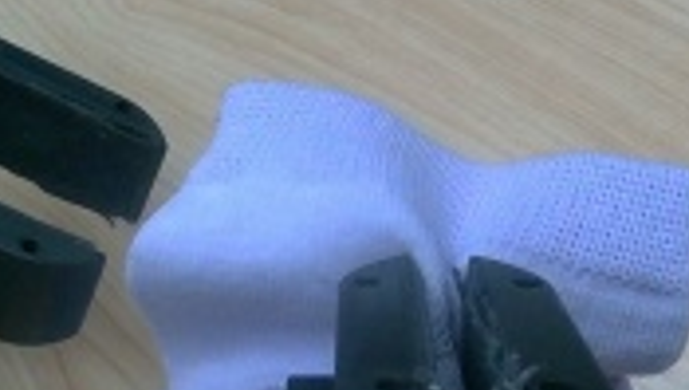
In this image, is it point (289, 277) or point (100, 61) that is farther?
point (100, 61)

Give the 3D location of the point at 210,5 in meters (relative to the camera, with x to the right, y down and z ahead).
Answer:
(-0.051, -0.071, 0.337)

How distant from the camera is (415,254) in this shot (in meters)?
0.095

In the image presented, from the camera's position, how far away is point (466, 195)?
0.336 ft

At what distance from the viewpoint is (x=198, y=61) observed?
1.022 ft

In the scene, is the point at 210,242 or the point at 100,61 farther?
the point at 100,61

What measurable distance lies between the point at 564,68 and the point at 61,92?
16.3cm

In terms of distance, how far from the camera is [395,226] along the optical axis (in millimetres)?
94

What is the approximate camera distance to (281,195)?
9.5 cm

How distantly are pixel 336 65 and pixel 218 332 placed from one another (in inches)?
8.16

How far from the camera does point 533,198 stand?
9.7 centimetres

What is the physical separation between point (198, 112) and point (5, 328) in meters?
0.155

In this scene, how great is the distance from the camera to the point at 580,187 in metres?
0.095

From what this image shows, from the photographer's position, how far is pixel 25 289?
139mm

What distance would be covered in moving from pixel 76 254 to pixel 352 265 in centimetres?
6.6

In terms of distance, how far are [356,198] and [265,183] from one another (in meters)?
0.010

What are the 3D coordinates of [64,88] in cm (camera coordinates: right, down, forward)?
(-5.3, -2.0, 16.6)

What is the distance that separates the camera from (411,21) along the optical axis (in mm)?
304

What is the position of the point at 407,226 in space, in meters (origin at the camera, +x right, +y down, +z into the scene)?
(0.007, 0.004, 0.095)

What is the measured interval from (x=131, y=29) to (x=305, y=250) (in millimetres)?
264
